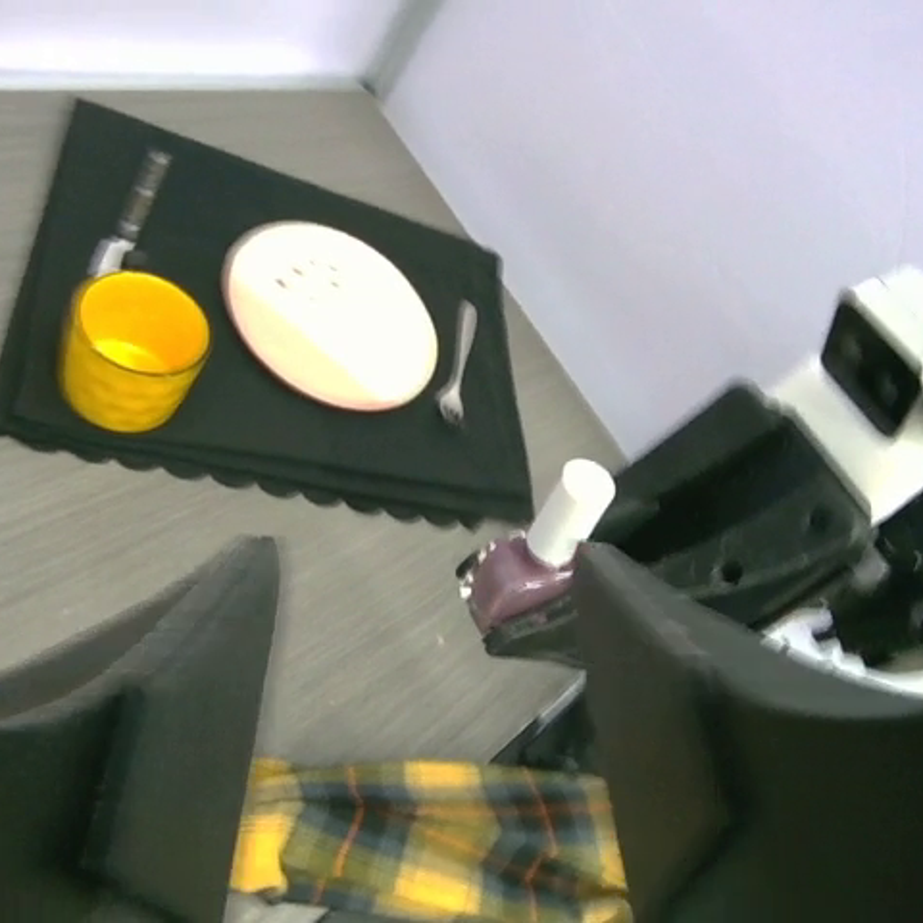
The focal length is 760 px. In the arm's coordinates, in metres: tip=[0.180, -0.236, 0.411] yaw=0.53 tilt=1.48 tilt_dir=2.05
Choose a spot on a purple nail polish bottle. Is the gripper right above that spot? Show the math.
Purple nail polish bottle: at (523, 572)
Where the gripper would land: (88, 828)
Offset right in the image: about 0.065 m
Offset up in the image: about 0.035 m
Image right, in the arm's axes = (cos(yaw), sin(yaw)) = (cos(0.53), sin(0.53)) = (0.863, 0.506)
Image up, in the arm's axes = (-sin(yaw), cos(yaw)) = (-0.506, 0.863)
Move = offset right * image right + offset up * image up = 0.065 * (0.863, 0.506) + 0.035 * (-0.506, 0.863) = (0.038, 0.063) m
Target = tip + move = (0.180, -0.236) + (0.038, 0.063) = (0.218, -0.173) m
Length of the move = sqrt(0.038^2 + 0.063^2) = 0.074 m
Lined up (within 0.02 m)? 0.074 >= 0.02, so no
